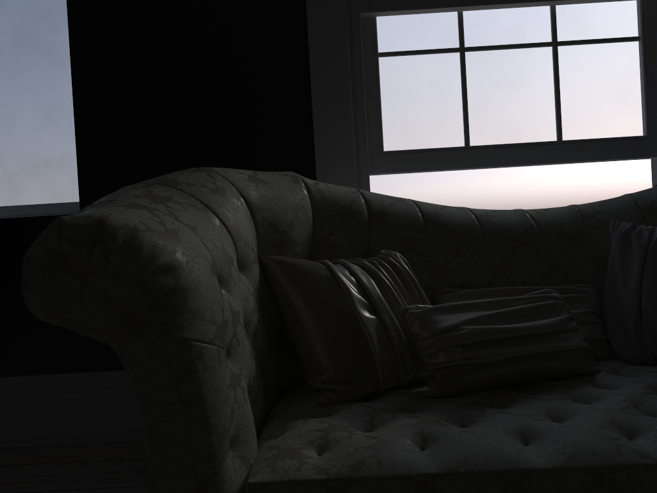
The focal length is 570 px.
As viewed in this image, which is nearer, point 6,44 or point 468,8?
point 468,8

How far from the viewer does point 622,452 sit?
1080 mm

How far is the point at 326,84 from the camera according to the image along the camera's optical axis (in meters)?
2.54

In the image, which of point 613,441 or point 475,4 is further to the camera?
point 475,4

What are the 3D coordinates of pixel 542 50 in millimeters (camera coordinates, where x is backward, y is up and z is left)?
(-2634, 960, -991)

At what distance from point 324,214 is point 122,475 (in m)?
1.32

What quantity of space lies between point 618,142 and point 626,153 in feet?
0.20

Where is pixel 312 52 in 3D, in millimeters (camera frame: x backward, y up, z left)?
(-2539, 914, 70)

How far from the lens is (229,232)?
1494 millimetres

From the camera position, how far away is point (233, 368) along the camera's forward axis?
48.1 inches

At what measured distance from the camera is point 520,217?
209 cm

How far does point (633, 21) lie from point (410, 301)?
6.27ft

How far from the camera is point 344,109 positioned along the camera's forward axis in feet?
8.34

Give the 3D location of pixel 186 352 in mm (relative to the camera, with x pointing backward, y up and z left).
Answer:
(-1042, -173, 260)

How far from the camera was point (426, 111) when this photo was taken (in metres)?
2.65

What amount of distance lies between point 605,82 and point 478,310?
5.45ft

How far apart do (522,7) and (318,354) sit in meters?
1.99

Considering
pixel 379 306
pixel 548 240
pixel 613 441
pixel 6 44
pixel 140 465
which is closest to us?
pixel 613 441

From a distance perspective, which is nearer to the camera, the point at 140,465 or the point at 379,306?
the point at 379,306

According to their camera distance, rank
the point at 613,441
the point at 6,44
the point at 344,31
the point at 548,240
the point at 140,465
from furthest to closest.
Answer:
the point at 6,44
the point at 344,31
the point at 140,465
the point at 548,240
the point at 613,441

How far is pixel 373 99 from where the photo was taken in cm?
262

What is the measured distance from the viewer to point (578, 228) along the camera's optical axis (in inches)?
80.3

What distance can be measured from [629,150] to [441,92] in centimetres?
90
